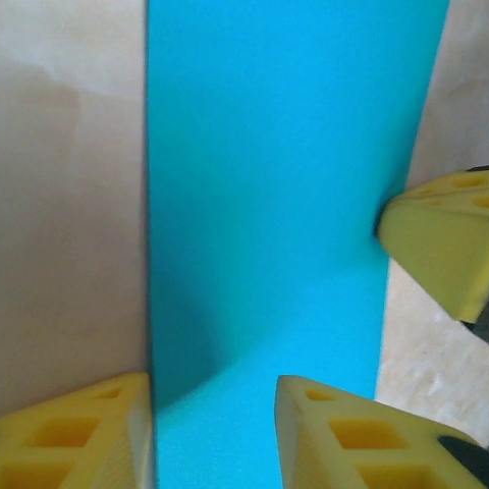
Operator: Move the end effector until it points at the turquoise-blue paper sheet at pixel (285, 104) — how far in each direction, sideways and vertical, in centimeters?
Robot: Right 1.8 cm, up 6.0 cm.
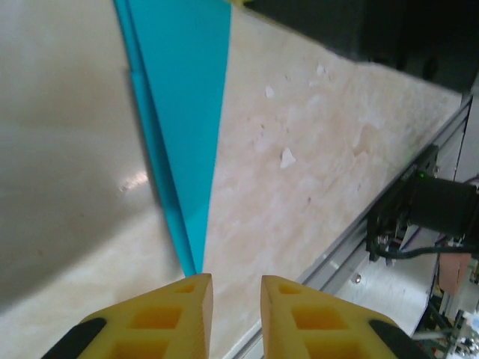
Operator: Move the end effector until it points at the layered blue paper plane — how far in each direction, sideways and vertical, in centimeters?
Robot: Left 2.2 cm, up 7.1 cm.
